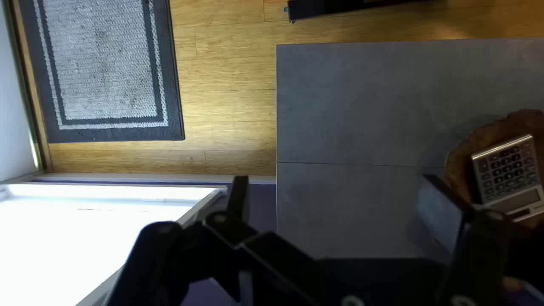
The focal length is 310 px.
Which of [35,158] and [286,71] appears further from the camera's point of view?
[35,158]

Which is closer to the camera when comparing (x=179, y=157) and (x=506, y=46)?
(x=506, y=46)

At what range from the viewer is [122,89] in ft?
4.70

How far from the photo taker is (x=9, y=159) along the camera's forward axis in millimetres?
1466

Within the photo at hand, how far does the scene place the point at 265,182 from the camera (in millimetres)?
1347

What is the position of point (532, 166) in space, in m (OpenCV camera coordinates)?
(0.438, 0.021, 0.529)

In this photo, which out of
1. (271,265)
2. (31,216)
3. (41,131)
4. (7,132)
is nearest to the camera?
(271,265)

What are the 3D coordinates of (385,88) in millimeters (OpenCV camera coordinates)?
(201, -119, 563)

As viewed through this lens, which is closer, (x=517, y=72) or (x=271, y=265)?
(x=271, y=265)

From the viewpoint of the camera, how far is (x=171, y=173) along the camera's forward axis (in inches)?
58.88

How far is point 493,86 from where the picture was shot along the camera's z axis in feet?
1.75

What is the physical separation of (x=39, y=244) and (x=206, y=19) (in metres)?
1.02

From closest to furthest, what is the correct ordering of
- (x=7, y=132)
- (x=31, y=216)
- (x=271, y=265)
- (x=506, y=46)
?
(x=271, y=265) → (x=506, y=46) → (x=31, y=216) → (x=7, y=132)

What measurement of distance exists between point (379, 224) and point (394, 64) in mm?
305

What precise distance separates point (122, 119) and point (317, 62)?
1.20m

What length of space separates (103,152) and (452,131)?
1.51 metres

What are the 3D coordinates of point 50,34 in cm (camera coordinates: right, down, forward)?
(-103.2, -55.4, 144.1)

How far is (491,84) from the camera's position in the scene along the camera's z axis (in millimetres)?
533

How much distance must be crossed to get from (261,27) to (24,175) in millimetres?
1358

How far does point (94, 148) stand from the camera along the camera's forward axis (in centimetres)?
154.0

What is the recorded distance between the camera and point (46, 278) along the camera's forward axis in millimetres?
836

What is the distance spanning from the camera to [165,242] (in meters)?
0.10

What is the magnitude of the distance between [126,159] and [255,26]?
2.892ft
